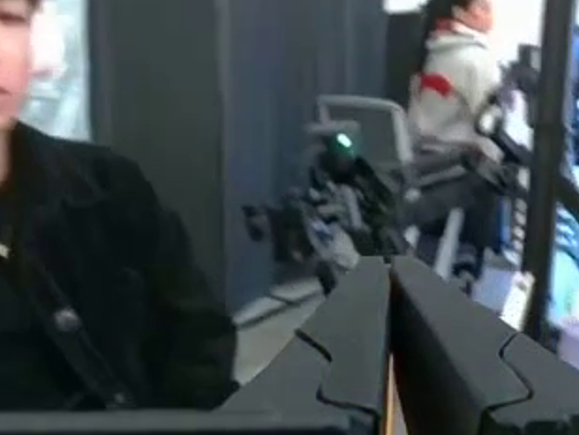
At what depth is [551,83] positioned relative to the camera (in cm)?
70.8

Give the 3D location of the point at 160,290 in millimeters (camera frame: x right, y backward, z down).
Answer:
(-146, -727, 83)

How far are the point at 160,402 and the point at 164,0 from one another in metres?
2.034

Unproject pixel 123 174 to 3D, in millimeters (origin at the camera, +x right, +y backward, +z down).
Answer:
(-190, -721, -51)

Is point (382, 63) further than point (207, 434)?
Yes

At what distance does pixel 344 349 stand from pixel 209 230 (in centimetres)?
263.1

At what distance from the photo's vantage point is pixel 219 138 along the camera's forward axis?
2.649m

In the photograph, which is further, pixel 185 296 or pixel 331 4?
pixel 331 4

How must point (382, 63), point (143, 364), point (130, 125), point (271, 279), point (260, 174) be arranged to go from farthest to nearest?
point (382, 63)
point (271, 279)
point (260, 174)
point (130, 125)
point (143, 364)

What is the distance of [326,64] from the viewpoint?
123.74 inches

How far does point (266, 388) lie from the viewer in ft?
0.209

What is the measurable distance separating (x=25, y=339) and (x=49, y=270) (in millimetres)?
69

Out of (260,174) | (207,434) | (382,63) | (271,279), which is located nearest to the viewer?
(207,434)

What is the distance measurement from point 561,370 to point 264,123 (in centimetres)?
282.8

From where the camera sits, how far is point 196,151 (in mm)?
2588

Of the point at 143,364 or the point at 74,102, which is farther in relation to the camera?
the point at 74,102

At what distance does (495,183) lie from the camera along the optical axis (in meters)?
0.990

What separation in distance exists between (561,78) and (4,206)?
63.0 cm

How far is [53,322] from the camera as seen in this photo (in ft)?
2.039

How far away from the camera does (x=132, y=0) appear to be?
7.661 feet

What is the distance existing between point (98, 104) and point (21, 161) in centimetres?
172.9

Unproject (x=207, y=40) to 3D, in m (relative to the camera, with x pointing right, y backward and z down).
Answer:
(-0.337, -2.560, -0.742)

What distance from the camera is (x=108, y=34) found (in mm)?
2292
